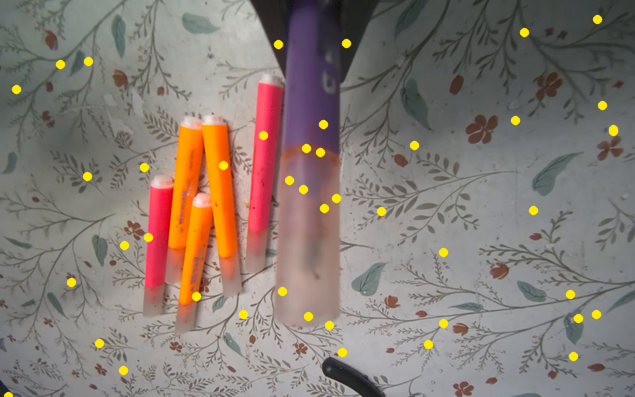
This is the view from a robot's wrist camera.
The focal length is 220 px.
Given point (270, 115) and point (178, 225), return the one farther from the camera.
Point (178, 225), it's more distant.
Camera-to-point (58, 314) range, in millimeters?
It's 252 millimetres away.
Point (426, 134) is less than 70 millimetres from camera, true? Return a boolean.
False
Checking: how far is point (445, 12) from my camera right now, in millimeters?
Close to 121 millimetres.
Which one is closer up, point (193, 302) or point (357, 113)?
That's point (357, 113).
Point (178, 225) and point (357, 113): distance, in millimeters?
I get 155 millimetres.
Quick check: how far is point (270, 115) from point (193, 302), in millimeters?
Roughly 171 millimetres in a straight line.
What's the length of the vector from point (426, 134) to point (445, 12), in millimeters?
Around 60 millimetres, point to point.
